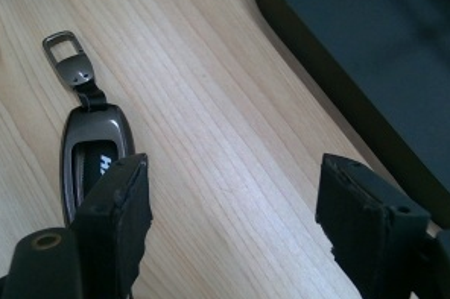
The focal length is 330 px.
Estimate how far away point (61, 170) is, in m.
0.180
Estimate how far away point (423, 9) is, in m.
0.239
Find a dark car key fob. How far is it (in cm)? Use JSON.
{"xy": [98, 137], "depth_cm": 18.2}
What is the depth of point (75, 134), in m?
0.182
